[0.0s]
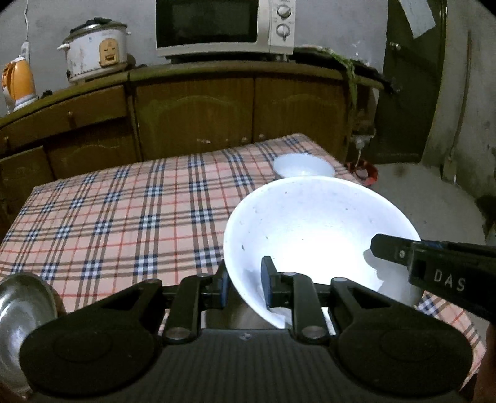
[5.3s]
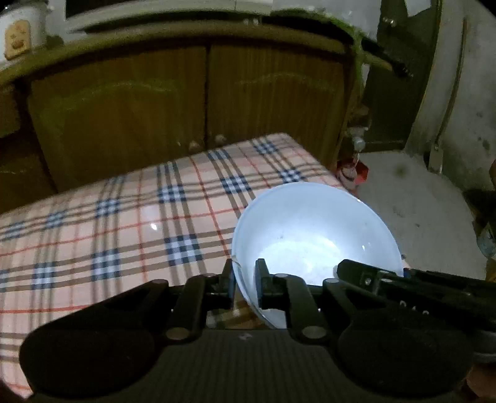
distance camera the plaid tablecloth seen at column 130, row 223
28.1 centimeters
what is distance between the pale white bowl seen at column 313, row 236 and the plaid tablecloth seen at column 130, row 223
22.9 centimeters
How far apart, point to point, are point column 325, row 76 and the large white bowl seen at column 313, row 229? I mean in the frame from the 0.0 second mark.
67.2 centimeters
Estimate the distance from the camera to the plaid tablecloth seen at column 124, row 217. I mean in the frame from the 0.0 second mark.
40.9 centimeters
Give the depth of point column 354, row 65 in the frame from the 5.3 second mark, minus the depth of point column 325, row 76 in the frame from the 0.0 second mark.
-23.1 centimeters
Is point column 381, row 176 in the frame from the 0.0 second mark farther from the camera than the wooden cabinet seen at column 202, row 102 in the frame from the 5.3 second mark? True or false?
True
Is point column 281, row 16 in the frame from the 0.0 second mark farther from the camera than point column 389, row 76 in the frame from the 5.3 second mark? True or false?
False
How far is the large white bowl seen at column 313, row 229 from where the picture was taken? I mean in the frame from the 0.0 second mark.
20.5 centimeters
